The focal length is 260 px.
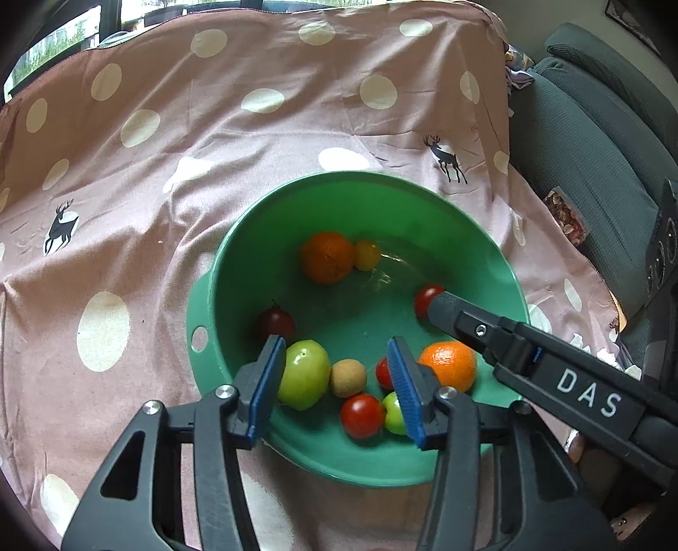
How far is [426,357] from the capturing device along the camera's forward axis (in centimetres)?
17.3

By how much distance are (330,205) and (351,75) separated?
345 millimetres

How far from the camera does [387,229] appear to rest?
0.227 m

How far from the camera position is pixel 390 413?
0.494 feet

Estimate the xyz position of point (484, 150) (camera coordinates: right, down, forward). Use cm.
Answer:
(28.2, -24.8, 40.8)

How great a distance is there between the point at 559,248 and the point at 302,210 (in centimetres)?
52.1

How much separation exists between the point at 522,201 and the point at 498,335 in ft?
1.670

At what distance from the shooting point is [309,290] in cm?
20.7

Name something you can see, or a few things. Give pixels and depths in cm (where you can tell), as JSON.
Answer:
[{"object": "grey upholstered seat", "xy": [593, 148]}, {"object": "green bowl", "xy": [203, 305], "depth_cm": 11.0}, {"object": "large green fruit", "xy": [305, 374], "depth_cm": 14.7}, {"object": "tan ball", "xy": [348, 378], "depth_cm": 16.0}, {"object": "small yellow fruit", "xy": [366, 254], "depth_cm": 21.9}, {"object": "pink cloth", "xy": [211, 169], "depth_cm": 23.5}]

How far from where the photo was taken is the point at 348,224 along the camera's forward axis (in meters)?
0.215

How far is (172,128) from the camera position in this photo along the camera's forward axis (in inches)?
10.61

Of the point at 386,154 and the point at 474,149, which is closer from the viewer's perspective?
the point at 386,154

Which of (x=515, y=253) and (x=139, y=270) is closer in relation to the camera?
(x=139, y=270)

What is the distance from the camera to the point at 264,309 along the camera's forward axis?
0.590 feet

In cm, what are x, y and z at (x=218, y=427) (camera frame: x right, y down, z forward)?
(-3.4, 4.1, 5.7)

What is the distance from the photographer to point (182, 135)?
27.2 cm

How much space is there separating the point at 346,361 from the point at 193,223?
0.529ft

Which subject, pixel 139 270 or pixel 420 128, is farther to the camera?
pixel 420 128
